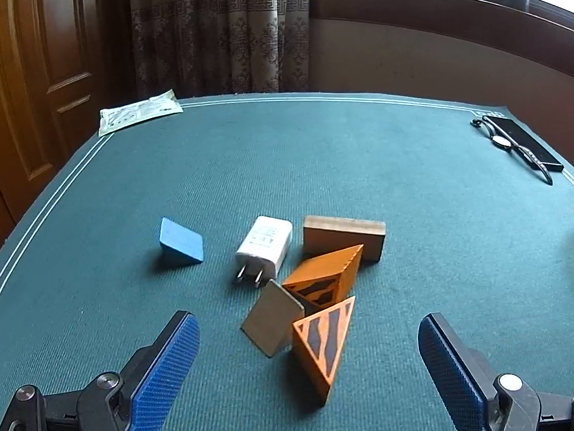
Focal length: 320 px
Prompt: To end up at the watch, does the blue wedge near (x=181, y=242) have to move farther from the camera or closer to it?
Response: Farther.

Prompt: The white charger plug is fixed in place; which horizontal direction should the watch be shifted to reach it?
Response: Left.

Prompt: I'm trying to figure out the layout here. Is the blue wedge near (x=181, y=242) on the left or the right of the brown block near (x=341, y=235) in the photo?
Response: Left.

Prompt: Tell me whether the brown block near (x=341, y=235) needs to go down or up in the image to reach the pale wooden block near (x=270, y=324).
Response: Down.

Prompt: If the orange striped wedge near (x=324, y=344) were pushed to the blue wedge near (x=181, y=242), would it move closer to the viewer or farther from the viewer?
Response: Farther.

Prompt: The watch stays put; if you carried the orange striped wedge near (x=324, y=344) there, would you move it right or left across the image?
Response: Right.

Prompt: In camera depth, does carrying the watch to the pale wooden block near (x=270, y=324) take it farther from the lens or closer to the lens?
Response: Closer.

